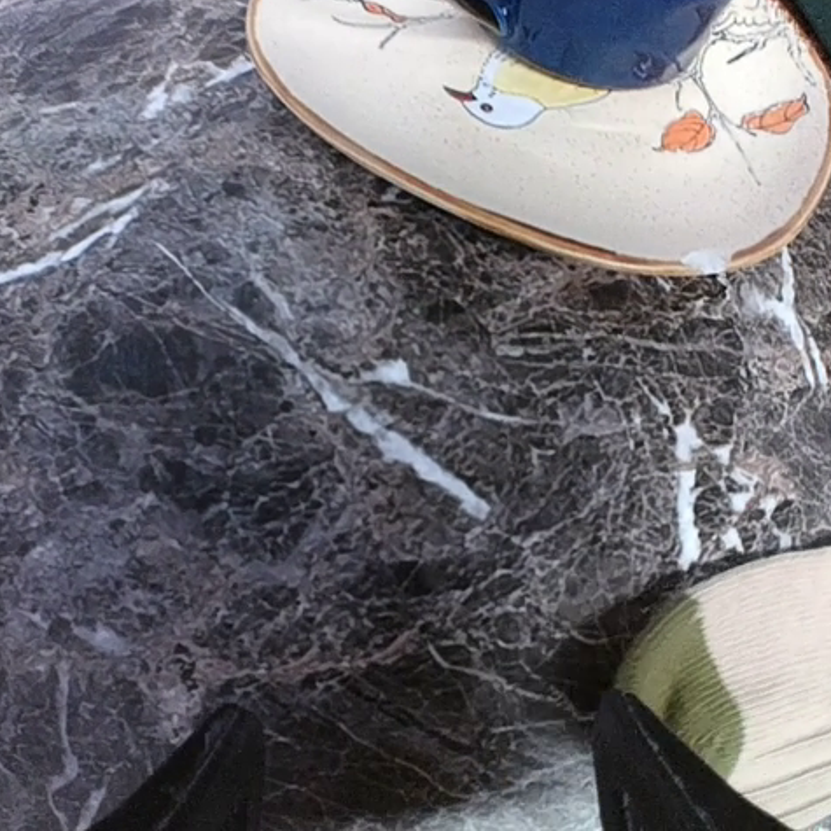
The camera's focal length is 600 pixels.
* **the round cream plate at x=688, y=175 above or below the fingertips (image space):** above
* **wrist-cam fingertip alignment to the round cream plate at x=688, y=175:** 7.9 cm right; 8.5 cm up
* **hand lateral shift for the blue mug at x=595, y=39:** 4.9 cm right
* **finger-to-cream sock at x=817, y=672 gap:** 10.8 cm
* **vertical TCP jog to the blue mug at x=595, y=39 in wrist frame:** 12.3 cm up
